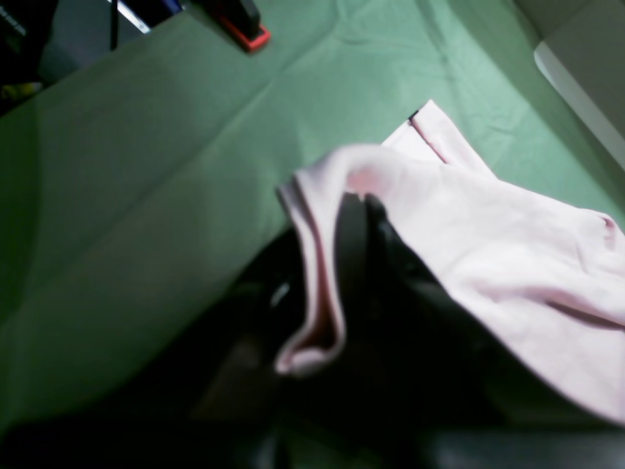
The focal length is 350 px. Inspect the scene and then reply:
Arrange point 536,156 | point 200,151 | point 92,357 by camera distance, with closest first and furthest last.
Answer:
point 92,357 → point 200,151 → point 536,156

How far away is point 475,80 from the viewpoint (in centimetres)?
42.3

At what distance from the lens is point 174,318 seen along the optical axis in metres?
0.250

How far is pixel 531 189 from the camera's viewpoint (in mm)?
405

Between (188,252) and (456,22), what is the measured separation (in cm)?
43.3

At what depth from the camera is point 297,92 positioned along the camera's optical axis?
1.100ft

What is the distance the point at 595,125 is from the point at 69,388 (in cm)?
67.4

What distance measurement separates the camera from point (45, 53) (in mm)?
637

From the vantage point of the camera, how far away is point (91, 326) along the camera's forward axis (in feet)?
0.768

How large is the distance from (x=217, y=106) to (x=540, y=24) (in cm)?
49.5

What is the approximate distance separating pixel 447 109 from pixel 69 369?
1.354 feet

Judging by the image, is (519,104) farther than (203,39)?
Yes

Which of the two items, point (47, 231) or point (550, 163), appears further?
point (550, 163)

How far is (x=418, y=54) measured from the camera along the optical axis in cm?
40.1

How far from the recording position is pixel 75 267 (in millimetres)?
241

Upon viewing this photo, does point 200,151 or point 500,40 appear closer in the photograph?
point 200,151

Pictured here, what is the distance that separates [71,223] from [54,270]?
33mm

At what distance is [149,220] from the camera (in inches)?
10.35

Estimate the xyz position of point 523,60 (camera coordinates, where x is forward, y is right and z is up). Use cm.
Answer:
(46.8, 29.2, 24.1)

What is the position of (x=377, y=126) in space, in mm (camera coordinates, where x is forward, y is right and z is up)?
(355, 67, 110)

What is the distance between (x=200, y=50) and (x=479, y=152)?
12.00 inches

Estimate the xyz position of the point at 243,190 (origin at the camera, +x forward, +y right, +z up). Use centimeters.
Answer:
(29.2, -5.5, 3.6)

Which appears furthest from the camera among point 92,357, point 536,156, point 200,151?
point 536,156
